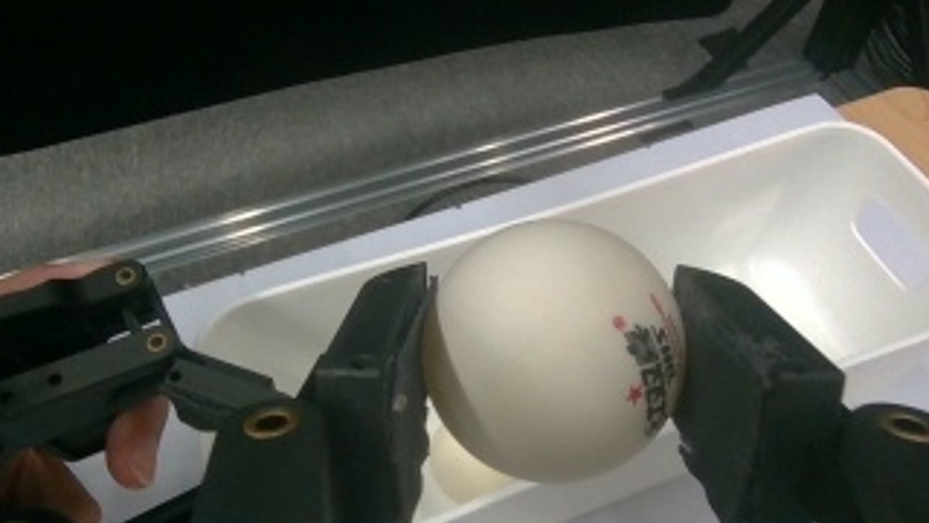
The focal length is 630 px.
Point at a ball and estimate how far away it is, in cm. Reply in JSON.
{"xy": [550, 370], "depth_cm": 7.9}
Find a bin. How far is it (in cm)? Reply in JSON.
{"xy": [802, 199], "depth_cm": 29.1}
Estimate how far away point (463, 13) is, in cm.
116.9
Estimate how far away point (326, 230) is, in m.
1.209
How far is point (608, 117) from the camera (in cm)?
130.8
